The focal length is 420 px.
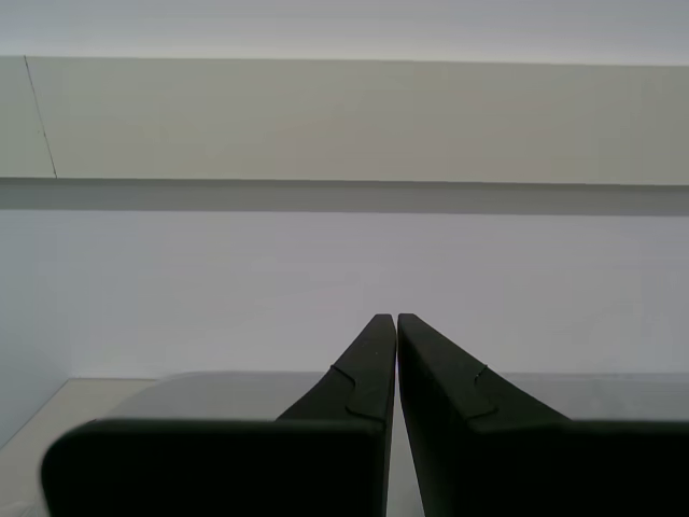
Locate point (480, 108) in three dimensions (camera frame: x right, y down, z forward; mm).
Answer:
(127, -153, 416)

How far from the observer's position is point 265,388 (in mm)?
566

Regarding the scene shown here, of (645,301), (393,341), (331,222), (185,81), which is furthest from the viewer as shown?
(645,301)

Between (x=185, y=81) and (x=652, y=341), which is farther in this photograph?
(x=652, y=341)

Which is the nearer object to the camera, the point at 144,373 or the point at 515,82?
the point at 515,82

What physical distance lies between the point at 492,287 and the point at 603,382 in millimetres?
218

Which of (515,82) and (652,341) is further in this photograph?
(652,341)

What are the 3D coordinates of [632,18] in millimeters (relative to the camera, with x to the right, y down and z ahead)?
(274, -239, 411)

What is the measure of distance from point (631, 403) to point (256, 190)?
0.545 metres

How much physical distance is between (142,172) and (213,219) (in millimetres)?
94

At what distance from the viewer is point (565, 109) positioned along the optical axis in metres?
0.418

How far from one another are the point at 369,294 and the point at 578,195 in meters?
0.277

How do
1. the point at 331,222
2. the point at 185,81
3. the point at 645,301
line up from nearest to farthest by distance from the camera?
the point at 185,81 → the point at 331,222 → the point at 645,301

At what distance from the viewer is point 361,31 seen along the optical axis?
414 mm

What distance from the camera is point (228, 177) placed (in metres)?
0.441

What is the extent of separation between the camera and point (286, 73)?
400 mm

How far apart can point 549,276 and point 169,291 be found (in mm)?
485

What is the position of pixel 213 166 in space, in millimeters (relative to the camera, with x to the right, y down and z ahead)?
(-143, -100, 436)

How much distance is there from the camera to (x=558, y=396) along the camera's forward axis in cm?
55.4

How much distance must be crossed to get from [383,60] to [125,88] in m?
0.249

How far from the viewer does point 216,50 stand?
0.420m

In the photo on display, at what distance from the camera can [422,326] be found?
0.095 meters

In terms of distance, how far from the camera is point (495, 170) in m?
0.442
